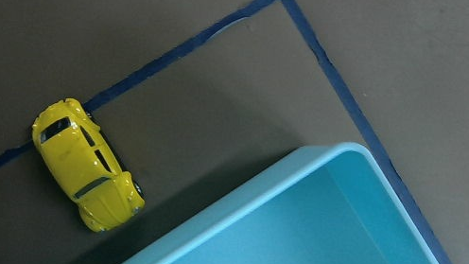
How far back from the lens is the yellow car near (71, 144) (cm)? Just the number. 31
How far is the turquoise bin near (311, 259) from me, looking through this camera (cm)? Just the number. 36
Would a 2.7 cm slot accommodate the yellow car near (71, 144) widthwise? Nope.
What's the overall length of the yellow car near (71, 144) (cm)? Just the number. 10
